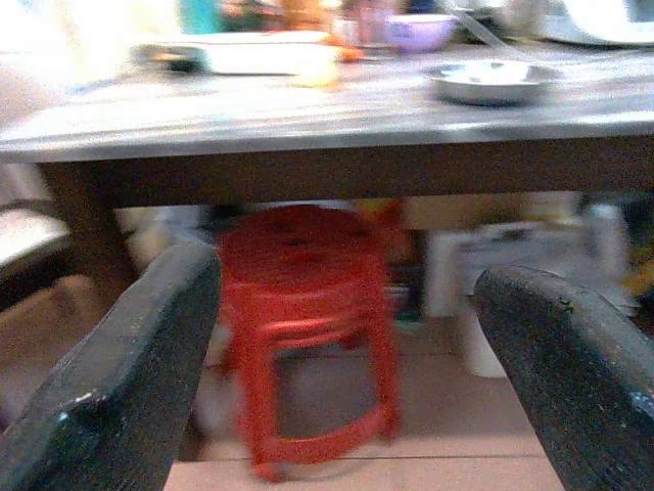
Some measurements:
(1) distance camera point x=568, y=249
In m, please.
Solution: Along the camera's viewing axis, point x=568, y=249 is 0.973 m out.
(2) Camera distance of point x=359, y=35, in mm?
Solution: Point x=359, y=35 has a depth from the camera of 757 mm.
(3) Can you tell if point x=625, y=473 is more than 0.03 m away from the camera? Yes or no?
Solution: Yes.
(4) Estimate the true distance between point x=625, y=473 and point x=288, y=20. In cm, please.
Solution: From point x=625, y=473 to point x=288, y=20 it is 100.4 cm.
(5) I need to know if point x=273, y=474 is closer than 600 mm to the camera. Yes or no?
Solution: No.
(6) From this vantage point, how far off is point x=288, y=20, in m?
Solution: Relative to the camera, point x=288, y=20 sits at a depth of 0.904 m.
